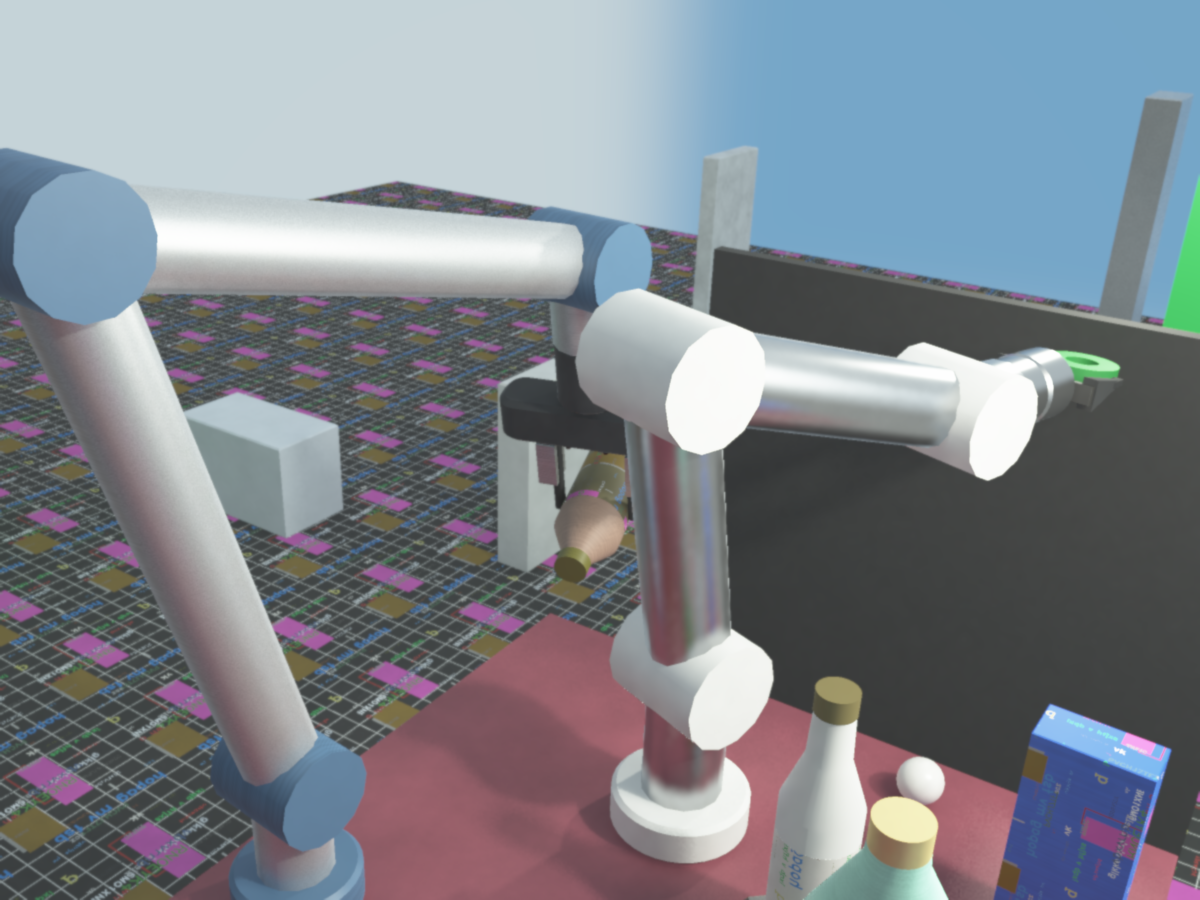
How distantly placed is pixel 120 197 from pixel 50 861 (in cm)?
162.6

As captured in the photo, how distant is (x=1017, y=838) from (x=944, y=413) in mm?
319

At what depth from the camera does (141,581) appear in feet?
8.622

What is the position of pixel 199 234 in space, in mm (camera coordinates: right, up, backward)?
(-214, 115, -617)

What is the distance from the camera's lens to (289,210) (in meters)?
0.669

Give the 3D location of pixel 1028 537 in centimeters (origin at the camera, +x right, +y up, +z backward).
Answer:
(48.3, -9.9, -130.5)

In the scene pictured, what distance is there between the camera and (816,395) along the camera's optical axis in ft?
2.700

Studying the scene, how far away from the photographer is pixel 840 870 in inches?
21.98

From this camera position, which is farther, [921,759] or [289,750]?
[921,759]

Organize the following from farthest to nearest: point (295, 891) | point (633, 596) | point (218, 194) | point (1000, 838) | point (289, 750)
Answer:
point (633, 596)
point (1000, 838)
point (295, 891)
point (289, 750)
point (218, 194)

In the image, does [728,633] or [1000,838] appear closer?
[728,633]

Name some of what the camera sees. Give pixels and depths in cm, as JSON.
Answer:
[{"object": "ball", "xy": [920, 780], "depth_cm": 98.2}]

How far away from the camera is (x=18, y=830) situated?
1900 mm

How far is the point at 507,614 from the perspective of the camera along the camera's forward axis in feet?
8.394

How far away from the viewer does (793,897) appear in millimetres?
798

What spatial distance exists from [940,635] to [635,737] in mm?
509

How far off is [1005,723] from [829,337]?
51.3 centimetres

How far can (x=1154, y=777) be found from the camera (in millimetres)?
765
